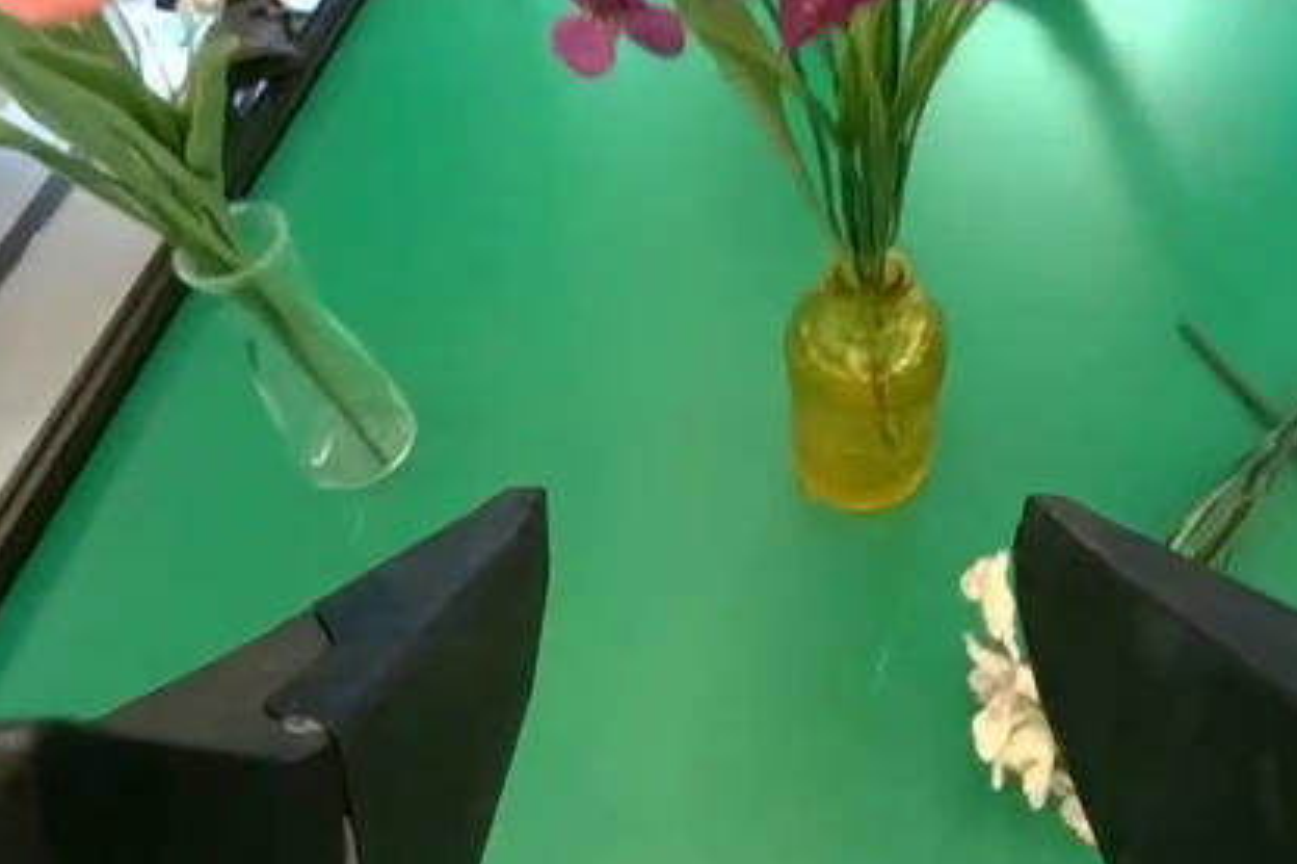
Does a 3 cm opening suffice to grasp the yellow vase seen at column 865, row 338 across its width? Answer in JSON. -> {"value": false}
